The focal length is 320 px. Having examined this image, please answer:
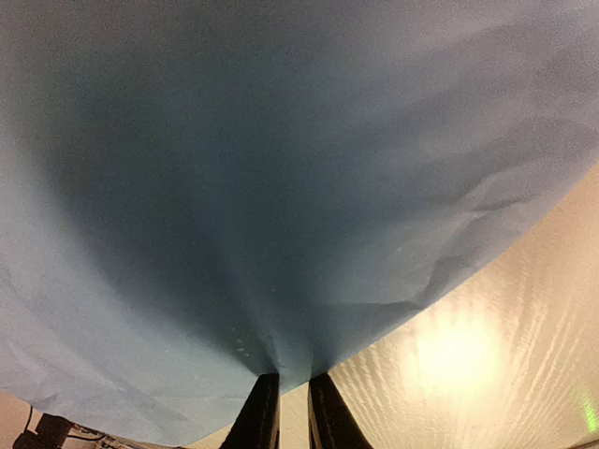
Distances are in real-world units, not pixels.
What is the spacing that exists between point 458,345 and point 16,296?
17.6cm

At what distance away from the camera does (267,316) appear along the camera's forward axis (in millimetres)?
90

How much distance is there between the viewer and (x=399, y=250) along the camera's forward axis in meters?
0.074

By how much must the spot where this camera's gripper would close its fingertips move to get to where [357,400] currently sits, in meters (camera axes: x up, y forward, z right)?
(-0.014, 0.013, 0.022)

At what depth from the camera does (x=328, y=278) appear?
0.082m

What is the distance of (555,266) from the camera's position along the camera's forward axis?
5.8cm

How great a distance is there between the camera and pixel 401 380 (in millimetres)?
94

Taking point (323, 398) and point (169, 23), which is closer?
point (169, 23)

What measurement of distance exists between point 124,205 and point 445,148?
7.9 cm

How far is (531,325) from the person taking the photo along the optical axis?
67 mm

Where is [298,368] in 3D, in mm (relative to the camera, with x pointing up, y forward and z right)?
(-45, 95, 2)

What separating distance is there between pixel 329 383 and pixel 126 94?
0.298ft

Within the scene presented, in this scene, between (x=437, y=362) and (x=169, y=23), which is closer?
(x=169, y=23)

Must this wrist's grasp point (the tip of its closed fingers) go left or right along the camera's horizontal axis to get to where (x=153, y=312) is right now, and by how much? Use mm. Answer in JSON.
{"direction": "left", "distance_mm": 49}

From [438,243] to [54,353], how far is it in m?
0.191

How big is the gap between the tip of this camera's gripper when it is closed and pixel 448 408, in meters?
0.062

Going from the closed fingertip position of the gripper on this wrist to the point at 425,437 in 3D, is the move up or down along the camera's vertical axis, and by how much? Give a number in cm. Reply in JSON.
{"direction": "down", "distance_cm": 5.3}

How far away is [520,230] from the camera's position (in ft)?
0.203

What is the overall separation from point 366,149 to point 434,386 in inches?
3.27

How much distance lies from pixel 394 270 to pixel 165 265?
2.45 inches

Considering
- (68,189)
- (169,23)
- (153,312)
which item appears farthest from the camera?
(153,312)

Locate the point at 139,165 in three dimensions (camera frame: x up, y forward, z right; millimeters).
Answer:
(14, 71, -37)

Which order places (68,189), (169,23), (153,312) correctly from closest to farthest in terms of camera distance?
(169,23) → (68,189) → (153,312)

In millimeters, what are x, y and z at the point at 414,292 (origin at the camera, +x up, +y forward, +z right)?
(-17, 78, 31)

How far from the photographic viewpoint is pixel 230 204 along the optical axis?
0.075 meters

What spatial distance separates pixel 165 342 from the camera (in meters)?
0.107

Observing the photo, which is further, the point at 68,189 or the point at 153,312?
the point at 153,312
